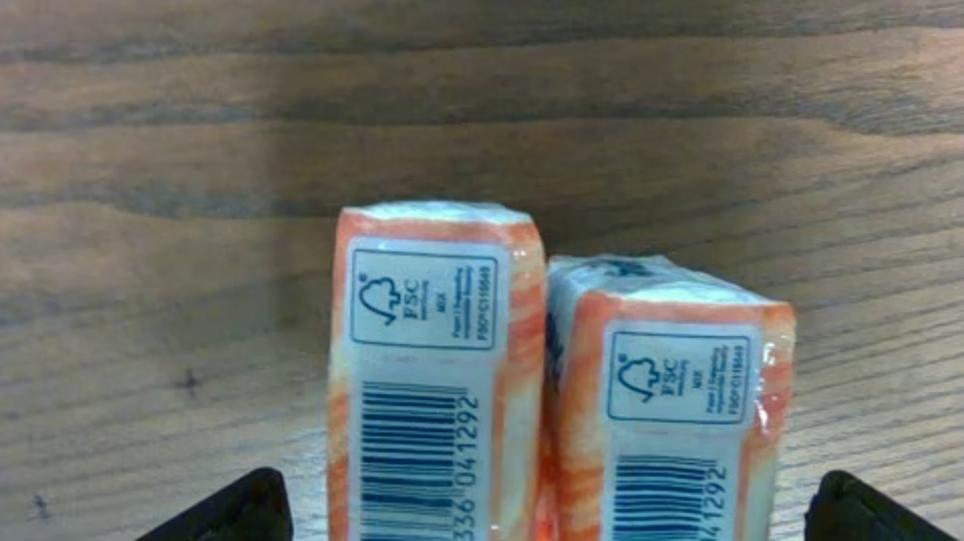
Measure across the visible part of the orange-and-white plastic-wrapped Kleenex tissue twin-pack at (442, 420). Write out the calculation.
True size ≈ 2.3 cm
Edge pixels: (329, 420), (538, 420)
Size in pixels = 538 − 329 = 209 px
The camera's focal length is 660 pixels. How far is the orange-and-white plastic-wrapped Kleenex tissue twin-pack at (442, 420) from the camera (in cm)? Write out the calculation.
Depth = focal length × true size / size in pixels = 660 × 2.3 / 209 = 7.3 cm
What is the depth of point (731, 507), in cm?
7.6
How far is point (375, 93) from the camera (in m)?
0.12
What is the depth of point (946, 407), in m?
0.13
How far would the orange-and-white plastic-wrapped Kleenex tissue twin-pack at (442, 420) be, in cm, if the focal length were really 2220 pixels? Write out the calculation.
Depth = focal length × true size / size in pixels = 2220 × 2.3 / 209 = 24.4 cm
